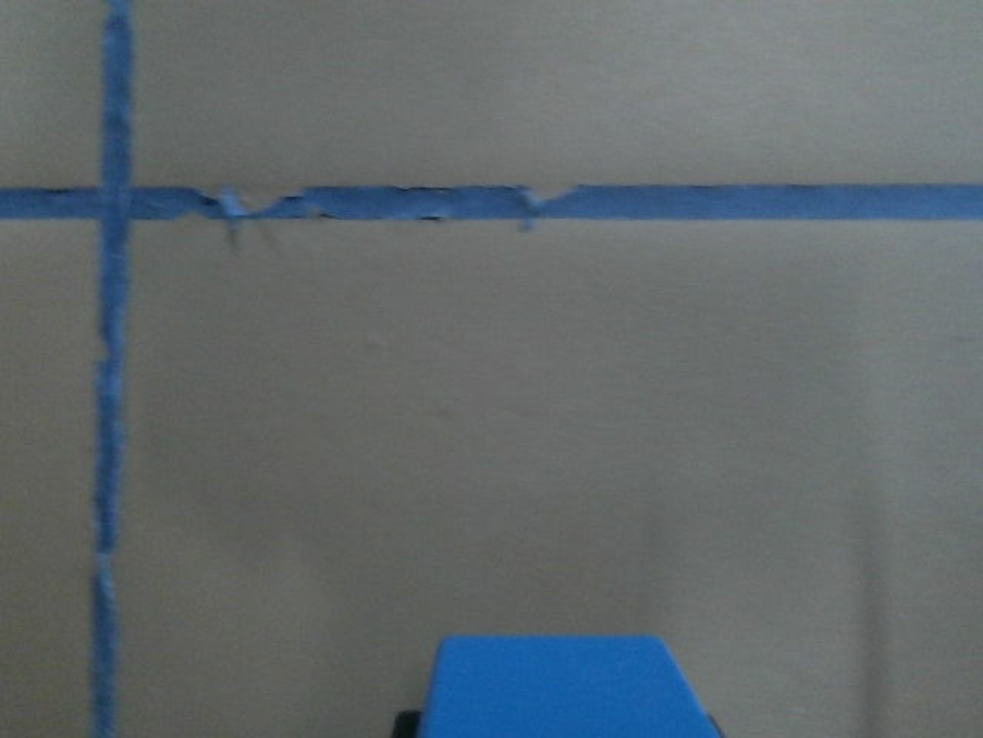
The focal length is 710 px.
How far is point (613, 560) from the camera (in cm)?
20.1
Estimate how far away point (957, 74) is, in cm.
19.8
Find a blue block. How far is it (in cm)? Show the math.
Location: (499, 684)
Opposite edges: (432, 687), (688, 687)
Apparent span = 688 − 432 = 256 px
Actual span ≈ 4.8 cm
Distance from the camera = focal length × actual span / apparent span = 710 × 4.8 / 256 = 13.3 cm
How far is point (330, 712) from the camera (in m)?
0.205
